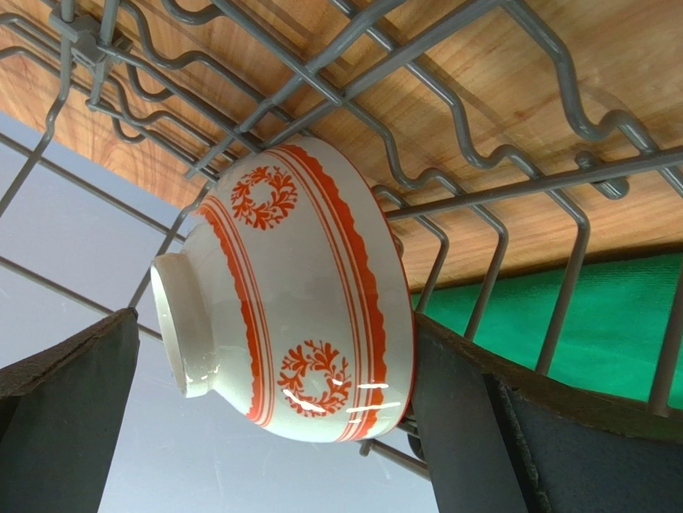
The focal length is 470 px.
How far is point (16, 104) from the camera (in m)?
0.297
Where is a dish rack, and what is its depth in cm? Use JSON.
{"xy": [88, 45], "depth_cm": 16.6}
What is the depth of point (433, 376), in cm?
11.9
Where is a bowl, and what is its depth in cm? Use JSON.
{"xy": [281, 288], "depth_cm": 12.2}
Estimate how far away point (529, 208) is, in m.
0.150
